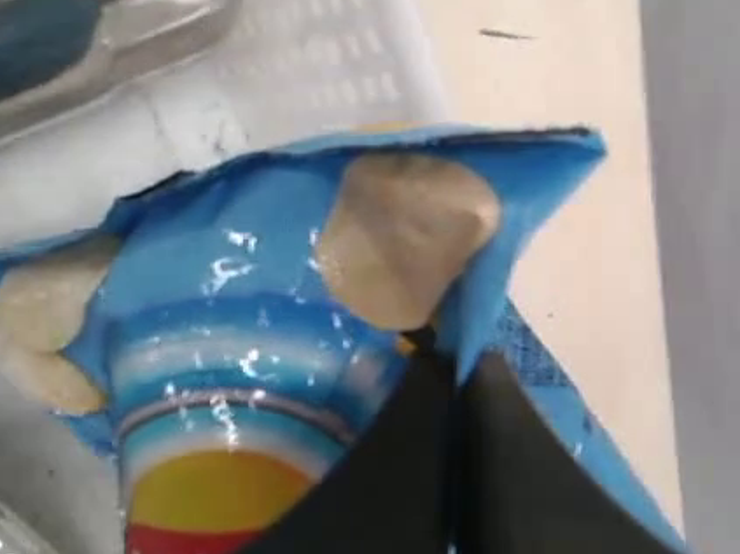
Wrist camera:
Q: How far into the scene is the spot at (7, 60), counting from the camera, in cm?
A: Depth: 15.6 centimeters.
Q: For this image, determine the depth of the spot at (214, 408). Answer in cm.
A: 12.4 centimeters from the camera.
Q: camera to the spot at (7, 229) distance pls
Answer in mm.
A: I'd say 215 millimeters.
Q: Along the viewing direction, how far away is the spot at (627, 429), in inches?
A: About 13.6 inches.
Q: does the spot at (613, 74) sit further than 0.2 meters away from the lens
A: Yes
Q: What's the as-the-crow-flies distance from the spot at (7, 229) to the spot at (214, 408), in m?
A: Roughly 0.116 meters in a straight line.
